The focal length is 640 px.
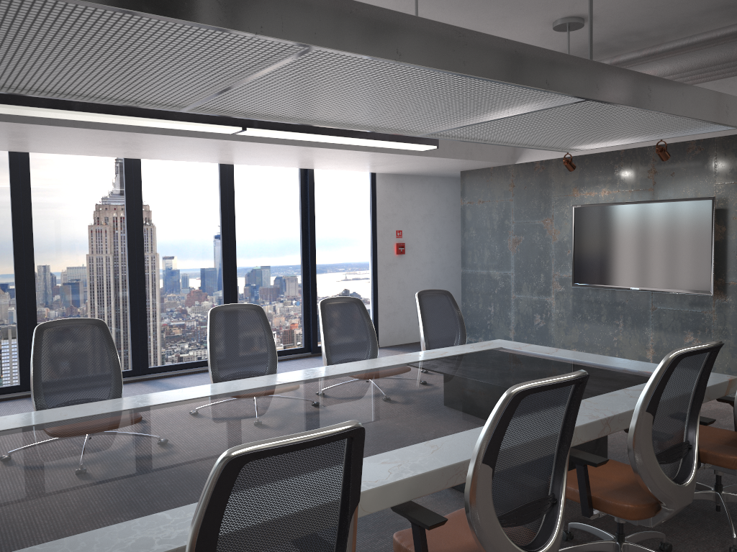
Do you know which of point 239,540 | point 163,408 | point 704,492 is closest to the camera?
point 239,540

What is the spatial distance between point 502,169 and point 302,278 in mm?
3035

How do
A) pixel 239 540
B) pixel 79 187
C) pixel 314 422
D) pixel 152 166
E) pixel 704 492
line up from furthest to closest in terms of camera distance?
1. pixel 152 166
2. pixel 79 187
3. pixel 704 492
4. pixel 314 422
5. pixel 239 540

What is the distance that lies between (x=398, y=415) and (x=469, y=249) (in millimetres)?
6118

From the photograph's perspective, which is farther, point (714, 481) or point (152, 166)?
point (152, 166)

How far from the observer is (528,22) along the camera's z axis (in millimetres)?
5215

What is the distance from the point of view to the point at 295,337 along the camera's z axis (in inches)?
342

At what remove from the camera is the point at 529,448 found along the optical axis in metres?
2.24

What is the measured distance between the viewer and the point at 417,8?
4.26 m

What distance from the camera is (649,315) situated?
686 centimetres

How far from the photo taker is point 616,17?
16.8ft

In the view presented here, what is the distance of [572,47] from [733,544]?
4397mm

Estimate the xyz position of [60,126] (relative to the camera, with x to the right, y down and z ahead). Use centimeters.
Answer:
(-245, -119, 509)

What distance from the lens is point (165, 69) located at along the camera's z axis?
8.55 ft

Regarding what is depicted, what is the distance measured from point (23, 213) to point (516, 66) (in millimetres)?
5720

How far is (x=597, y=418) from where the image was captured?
2984mm

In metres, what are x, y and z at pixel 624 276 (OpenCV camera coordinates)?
(2.78, 0.00, 6.94)

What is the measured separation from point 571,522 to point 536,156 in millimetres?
5335

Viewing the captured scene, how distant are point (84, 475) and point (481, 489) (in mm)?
1458

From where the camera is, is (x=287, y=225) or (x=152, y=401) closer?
(x=152, y=401)

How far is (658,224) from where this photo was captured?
21.6ft

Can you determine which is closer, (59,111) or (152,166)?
(59,111)

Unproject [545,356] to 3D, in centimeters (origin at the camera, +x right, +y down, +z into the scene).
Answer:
(126, 57, 457)
